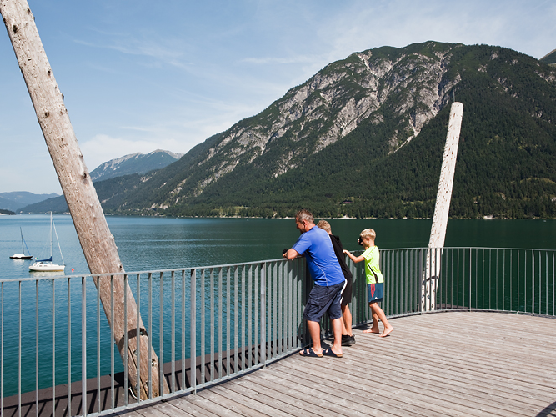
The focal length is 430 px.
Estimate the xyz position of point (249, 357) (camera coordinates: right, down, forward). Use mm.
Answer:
(-316, 1659, 4818)

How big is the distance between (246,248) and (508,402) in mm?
50807

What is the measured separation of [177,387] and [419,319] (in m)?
4.45

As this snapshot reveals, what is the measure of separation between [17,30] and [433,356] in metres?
5.71

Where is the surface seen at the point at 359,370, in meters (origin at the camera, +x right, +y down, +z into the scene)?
(0.89, 1.77, 4.72)

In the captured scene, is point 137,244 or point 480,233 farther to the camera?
point 480,233

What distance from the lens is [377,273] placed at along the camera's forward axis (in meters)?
6.23

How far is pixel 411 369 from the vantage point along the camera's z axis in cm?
476

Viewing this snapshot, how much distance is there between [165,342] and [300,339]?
503 inches

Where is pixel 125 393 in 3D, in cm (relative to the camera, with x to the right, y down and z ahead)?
(-132, 159, 374)

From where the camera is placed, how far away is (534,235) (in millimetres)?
69967

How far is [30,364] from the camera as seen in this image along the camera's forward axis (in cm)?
1470

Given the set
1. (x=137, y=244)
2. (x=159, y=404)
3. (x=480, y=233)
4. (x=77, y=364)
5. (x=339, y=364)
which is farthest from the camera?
(x=480, y=233)

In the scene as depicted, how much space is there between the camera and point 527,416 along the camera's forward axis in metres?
3.57

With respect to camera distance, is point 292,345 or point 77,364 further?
point 77,364

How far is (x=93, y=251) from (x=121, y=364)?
11.7m

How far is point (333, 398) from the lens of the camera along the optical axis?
3951 millimetres

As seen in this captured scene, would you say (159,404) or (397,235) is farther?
(397,235)

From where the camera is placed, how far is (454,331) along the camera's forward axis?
259 inches

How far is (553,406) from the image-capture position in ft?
12.4

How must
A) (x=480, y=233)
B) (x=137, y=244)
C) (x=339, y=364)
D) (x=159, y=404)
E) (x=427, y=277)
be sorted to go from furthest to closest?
(x=480, y=233) → (x=137, y=244) → (x=427, y=277) → (x=339, y=364) → (x=159, y=404)

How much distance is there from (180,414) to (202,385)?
1.80 ft

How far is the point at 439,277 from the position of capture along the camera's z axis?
8634mm
